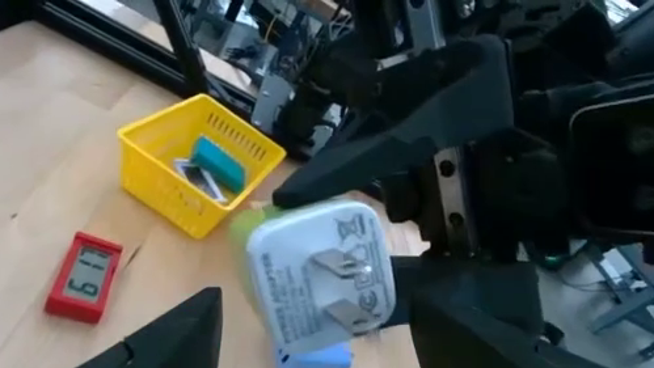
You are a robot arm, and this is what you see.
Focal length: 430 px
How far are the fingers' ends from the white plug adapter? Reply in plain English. 1.7 centimetres in a straight line.
